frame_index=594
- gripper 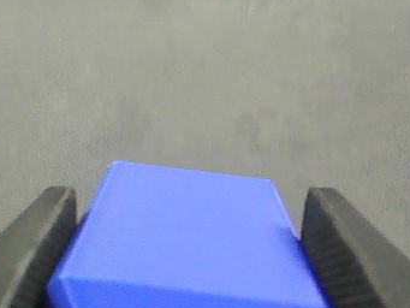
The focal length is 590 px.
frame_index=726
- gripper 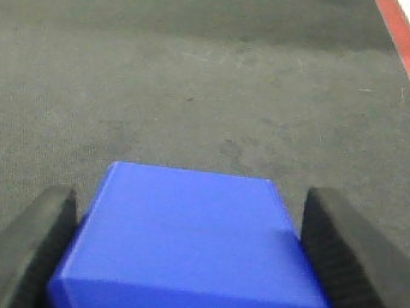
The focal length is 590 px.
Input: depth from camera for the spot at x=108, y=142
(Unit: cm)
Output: About 51.3 cm
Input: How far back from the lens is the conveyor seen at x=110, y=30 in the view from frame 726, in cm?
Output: About 67.7 cm
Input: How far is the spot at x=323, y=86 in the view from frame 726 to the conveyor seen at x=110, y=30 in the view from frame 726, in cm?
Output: About 25.1 cm
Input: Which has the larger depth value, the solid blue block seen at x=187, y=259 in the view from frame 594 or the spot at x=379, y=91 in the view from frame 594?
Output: The spot at x=379, y=91 in the view from frame 594
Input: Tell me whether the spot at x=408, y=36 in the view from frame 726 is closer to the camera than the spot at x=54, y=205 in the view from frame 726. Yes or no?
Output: No
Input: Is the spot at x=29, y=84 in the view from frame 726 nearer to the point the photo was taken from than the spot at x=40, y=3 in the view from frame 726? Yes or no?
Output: Yes
